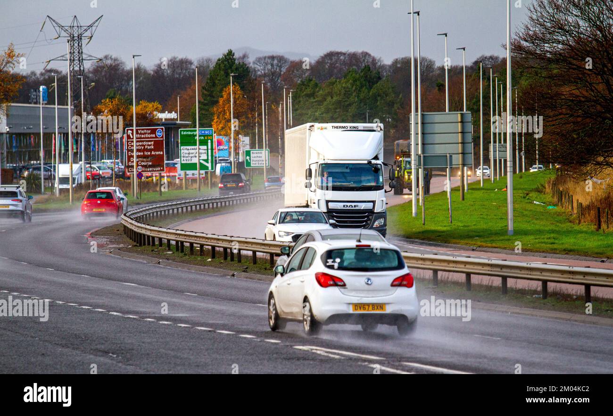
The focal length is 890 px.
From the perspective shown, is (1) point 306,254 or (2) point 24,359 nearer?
(2) point 24,359

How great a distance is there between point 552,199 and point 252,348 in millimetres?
46835

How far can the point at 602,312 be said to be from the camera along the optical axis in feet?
51.1

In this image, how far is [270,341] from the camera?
495 inches

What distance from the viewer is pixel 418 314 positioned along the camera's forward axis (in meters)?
15.7

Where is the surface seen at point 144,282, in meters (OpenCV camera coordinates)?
(-3.93, 1.80, 21.59)

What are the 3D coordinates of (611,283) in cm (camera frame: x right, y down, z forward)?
(527, 131, 1541)

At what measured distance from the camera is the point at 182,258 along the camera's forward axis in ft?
90.5

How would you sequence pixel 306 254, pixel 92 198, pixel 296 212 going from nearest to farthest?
1. pixel 306 254
2. pixel 296 212
3. pixel 92 198

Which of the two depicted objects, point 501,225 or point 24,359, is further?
point 501,225

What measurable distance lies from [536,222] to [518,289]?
22.0m

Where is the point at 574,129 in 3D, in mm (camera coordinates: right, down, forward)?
(11256, -3287, 37469)

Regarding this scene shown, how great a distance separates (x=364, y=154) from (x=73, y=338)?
17.7 meters

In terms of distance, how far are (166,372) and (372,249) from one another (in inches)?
154

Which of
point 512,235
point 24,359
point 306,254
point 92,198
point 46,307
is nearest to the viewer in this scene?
point 24,359

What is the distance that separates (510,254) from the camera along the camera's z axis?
26906 mm

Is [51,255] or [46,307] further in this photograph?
[51,255]

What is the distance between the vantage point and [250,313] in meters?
16.0

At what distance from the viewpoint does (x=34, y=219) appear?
50812 millimetres

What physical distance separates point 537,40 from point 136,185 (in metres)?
40.9

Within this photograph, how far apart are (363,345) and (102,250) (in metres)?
21.0

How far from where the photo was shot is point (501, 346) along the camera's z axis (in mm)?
12086

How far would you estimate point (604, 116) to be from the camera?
1435 inches
